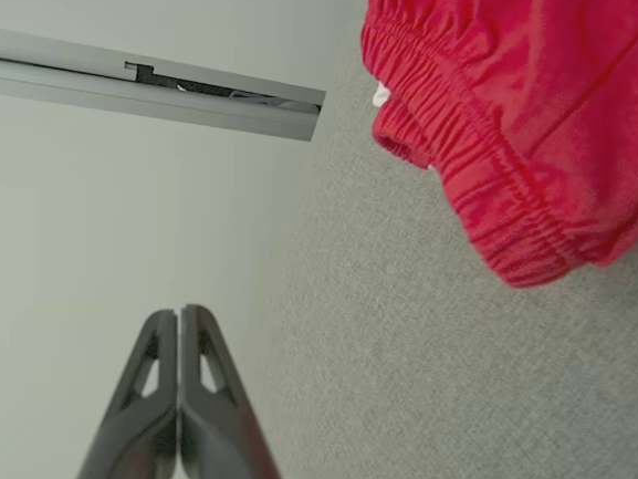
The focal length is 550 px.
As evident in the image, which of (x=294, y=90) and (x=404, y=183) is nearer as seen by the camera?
(x=404, y=183)

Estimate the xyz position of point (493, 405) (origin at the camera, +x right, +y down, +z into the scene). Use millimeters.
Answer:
(58, 58, 205)

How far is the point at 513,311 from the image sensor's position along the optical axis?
20.4 cm

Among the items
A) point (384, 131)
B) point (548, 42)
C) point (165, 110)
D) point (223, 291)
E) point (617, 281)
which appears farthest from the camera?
point (223, 291)

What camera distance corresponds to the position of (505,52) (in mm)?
157

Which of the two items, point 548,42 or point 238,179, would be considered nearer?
point 548,42

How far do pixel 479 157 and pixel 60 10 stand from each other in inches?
23.59

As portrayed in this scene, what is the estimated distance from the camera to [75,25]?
59.8 cm

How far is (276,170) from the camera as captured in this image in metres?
0.74

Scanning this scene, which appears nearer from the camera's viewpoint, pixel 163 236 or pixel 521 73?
pixel 521 73

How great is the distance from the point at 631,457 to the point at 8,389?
0.88 metres

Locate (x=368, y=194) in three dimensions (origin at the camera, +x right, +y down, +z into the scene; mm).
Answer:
(24, -24, 311)

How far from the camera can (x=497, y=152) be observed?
146 mm

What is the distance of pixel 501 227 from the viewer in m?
0.14

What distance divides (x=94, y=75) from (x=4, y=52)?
4.24 inches

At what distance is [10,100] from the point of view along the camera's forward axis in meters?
0.61

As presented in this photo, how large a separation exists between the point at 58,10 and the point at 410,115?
0.56 m

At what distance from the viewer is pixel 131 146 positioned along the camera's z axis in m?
0.68

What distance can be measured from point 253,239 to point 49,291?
1.025ft

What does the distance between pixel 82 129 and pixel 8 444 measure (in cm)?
59.9

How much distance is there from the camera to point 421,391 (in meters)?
0.24

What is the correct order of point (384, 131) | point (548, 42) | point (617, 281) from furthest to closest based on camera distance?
point (384, 131)
point (617, 281)
point (548, 42)

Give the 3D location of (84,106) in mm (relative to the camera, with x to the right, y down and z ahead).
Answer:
(-286, -167, 637)
